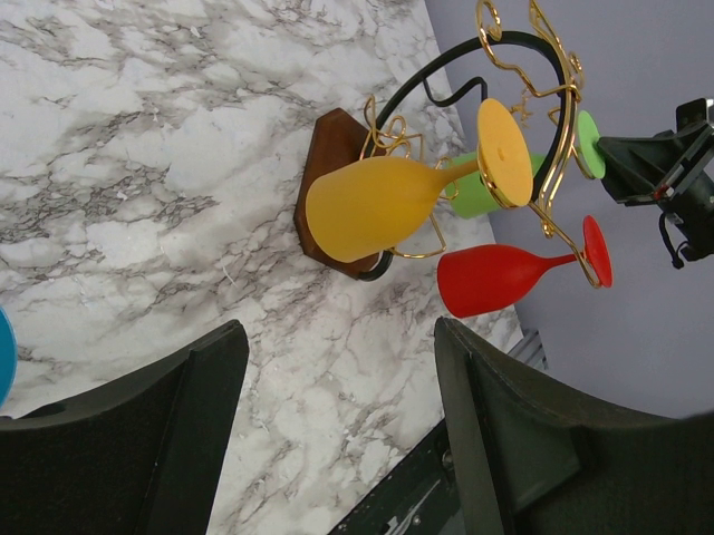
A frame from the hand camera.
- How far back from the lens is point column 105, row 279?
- 36.2 cm
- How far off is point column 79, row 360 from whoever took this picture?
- 34.0 cm
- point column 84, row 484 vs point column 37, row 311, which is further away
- point column 37, row 311
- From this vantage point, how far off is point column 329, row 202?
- 36.4 cm
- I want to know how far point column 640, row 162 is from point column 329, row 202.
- 36.4 cm
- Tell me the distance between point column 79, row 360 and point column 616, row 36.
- 82.9 cm
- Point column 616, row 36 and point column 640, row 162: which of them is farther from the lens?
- point column 616, row 36
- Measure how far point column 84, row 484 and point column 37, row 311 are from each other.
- 33.4 cm
